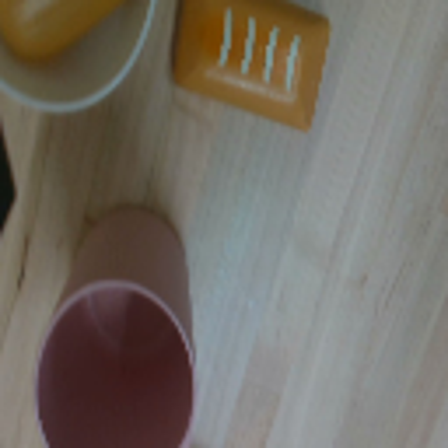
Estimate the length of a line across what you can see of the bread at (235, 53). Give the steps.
Physical size ≈ 9.0 cm
Edge pixels: (177, 42), (321, 71)
Size in pixels = √((321 - 177)² + (71 - 42)²) = 147 px
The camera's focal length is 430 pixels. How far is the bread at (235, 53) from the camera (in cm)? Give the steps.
Depth = focal length · physical size / size in pixels = 430 · 9.0 / 147 = 26.3 cm
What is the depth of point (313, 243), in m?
0.314
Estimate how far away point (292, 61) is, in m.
0.262
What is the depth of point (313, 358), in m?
0.334
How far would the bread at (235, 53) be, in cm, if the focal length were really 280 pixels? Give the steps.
Depth = focal length · physical size / size in pixels = 280 · 9.0 / 147 = 17.1 cm
